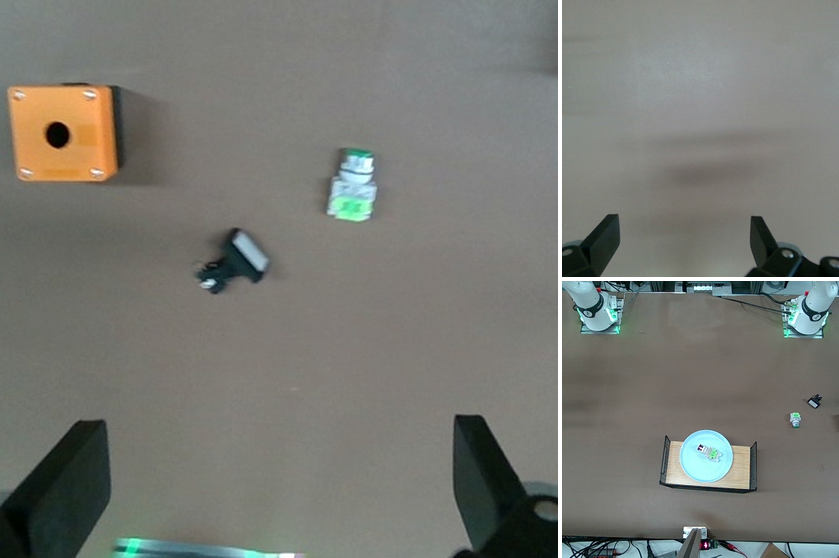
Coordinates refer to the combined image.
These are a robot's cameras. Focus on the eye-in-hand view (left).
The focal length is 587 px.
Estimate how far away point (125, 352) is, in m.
0.59
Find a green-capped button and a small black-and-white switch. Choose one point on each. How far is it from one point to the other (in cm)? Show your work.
Green-capped button: pixel (353, 184), depth ≈ 53.5 cm
Small black-and-white switch: pixel (235, 263), depth ≈ 54.0 cm
Gap in the image plane ≈ 13.0 cm
Depth gap = 54.0 - 53.5 = 0.5 cm
Straight-line distance = √(gap in the image plane² + depth gap²) = √(13.0² + 0.5²) = 13.0 cm
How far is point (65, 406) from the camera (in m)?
0.60
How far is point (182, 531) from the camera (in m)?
0.65
